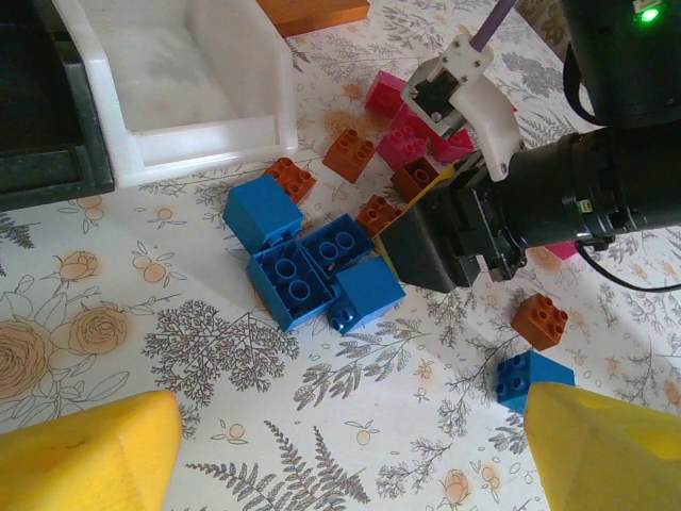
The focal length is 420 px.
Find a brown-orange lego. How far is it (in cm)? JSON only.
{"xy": [296, 181], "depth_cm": 29.5}
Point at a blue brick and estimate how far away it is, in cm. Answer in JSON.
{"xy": [261, 213], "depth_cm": 25.4}
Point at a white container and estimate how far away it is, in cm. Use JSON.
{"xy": [189, 77], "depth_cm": 32.7}
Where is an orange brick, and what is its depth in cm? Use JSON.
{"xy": [540, 322], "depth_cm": 31.6}
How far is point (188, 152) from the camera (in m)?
0.249
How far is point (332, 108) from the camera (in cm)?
38.0
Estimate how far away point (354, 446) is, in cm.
23.7
